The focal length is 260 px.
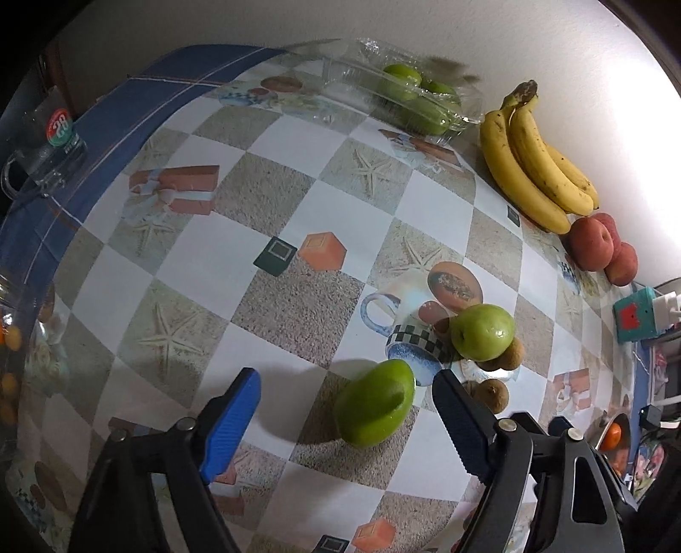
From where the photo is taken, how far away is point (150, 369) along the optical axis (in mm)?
129

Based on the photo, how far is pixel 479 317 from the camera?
151 mm

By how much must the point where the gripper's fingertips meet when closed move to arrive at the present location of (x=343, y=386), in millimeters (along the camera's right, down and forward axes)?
(-1, 19, 24)

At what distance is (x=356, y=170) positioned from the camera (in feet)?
0.659

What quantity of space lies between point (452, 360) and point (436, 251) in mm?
86

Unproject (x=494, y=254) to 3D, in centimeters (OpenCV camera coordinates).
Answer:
(13.7, -4.2, 21.0)

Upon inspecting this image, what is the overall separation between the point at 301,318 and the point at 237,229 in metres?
0.078

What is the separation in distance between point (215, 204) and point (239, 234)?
0.115 feet

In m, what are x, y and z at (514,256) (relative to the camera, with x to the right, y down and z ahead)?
(0.166, -0.042, 0.217)

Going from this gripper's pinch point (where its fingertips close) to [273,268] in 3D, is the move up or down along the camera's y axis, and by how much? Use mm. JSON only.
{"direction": "up", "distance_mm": 55}

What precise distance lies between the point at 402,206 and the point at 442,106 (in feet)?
0.437

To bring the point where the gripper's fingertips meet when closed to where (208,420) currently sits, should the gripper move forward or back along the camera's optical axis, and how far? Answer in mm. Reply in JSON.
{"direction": "back", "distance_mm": 63}

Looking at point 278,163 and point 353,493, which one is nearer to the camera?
point 353,493

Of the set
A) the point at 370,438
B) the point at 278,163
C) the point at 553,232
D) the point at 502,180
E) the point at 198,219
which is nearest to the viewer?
the point at 370,438

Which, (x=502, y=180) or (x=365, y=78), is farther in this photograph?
(x=502, y=180)

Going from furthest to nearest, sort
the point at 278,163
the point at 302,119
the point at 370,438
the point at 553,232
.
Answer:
the point at 553,232
the point at 302,119
the point at 278,163
the point at 370,438

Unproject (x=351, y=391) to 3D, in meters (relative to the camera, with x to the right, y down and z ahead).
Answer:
(0.003, 0.048, 0.130)

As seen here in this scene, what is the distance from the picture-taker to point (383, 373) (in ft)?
0.441

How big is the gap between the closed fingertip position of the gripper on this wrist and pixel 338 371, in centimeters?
2.8

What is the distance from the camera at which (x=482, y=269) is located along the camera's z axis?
0.202m

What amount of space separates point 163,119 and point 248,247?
0.215 metres

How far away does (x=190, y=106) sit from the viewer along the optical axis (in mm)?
186

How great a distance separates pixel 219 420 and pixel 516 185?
1.047ft

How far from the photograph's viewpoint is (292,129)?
0.659 ft

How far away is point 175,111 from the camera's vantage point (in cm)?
18.5

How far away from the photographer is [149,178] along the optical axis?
16.2cm

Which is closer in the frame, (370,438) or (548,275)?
(370,438)
